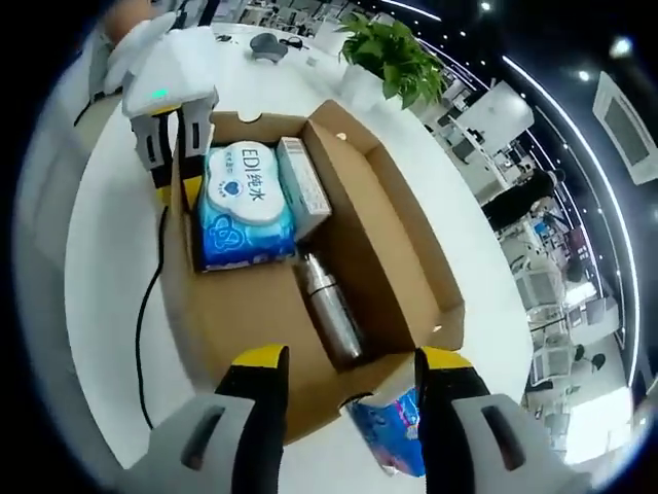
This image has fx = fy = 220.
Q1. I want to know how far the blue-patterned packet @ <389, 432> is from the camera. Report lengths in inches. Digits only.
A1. 6.4

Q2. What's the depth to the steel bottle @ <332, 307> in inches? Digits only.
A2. 8.2

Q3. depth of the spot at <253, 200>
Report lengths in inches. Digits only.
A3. 6.9

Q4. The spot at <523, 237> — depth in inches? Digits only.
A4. 82.8

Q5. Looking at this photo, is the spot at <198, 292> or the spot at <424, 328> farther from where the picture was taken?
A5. spot at <424, 328>

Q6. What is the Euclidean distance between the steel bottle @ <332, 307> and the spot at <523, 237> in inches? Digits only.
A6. 117.5

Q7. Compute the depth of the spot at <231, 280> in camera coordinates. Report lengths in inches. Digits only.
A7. 7.6

